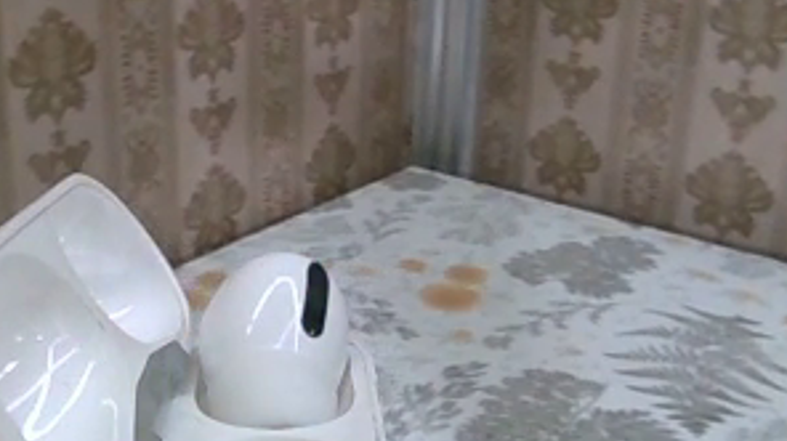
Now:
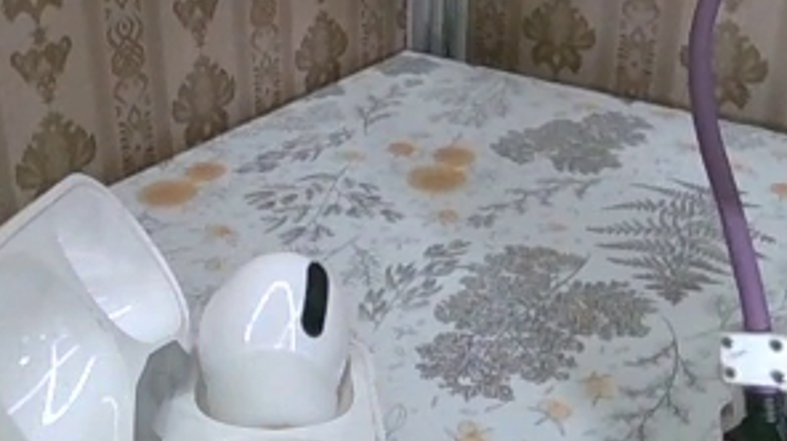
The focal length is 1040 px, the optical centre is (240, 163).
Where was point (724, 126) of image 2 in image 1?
[731, 254]
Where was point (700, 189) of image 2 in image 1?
[714, 318]
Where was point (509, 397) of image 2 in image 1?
out of view
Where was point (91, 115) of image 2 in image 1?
hidden
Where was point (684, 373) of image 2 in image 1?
out of view
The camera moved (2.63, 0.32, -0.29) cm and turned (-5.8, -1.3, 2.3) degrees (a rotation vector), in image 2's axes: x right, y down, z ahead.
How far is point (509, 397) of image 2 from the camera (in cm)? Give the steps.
Match in image 1: out of view, so can't triangulate
Estimated depth: about 48.5 cm
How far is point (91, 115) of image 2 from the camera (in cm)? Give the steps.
Match in image 1: hidden, so can't triangulate
Estimated depth: about 71.5 cm
